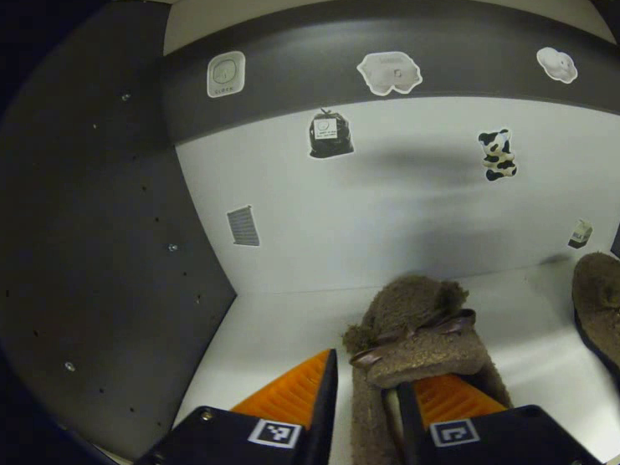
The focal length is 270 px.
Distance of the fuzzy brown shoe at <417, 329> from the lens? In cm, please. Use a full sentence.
Measured from the camera, the fuzzy brown shoe at <417, 329> is 12 cm away.
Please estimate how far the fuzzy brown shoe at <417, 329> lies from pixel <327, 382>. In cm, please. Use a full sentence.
The vector from the fuzzy brown shoe at <417, 329> to pixel <327, 382> has a length of 5 cm.
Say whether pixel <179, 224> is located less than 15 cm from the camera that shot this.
no
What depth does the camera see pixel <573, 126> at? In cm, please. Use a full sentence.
Pixel <573, 126> lies at roughly 13 cm from the camera.
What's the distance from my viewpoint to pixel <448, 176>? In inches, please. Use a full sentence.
The camera is separated from pixel <448, 176> by 8 in.
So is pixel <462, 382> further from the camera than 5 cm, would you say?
yes
